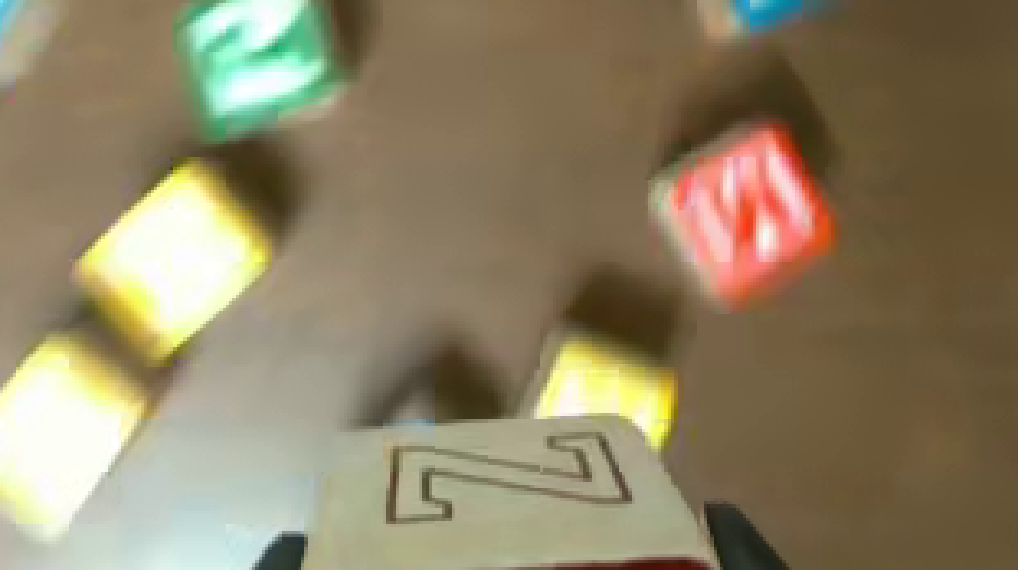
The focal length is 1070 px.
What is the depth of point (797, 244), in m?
0.25
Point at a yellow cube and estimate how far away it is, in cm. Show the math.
Pixel: (178, 257)
Edge pixels: (132, 210), (219, 312)
Apparent size = sqrt((219 - 132)**2 + (312 - 210)**2) = 134 px
Real size ~ 3.1 cm
Depth = focal length * real size / apparent size = 1070 * 3.1 / 134 = 24.8 cm
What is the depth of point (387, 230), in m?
0.28
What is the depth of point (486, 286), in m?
0.28
